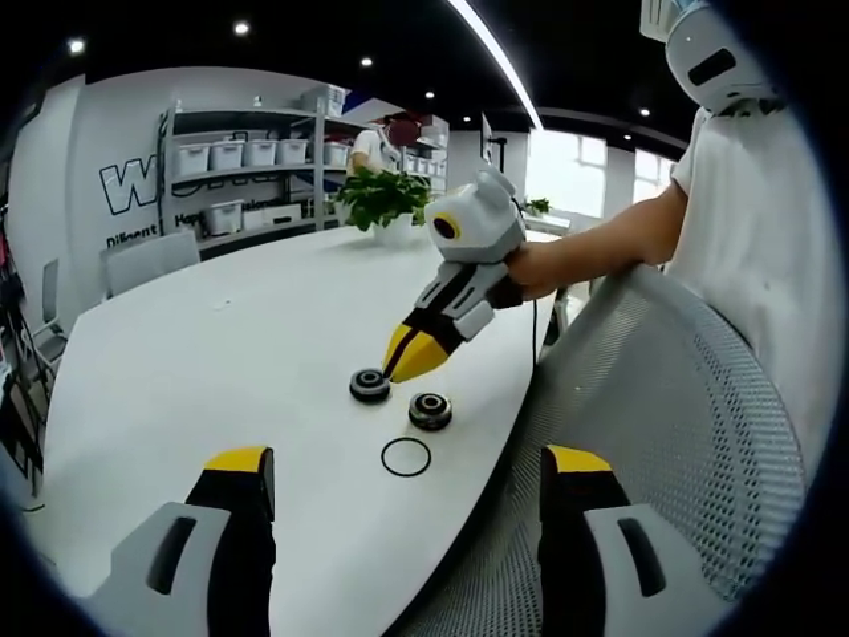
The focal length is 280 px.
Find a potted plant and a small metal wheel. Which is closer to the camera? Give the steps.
Potted plant: at (388, 202), depth ≈ 89.4 cm
Small metal wheel: at (429, 412), depth ≈ 25.9 cm
Compare the depths: 25.9 < 89.4
Closer to the camera: small metal wheel
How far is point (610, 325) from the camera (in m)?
0.251
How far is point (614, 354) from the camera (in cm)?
21.8
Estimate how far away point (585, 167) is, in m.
3.959
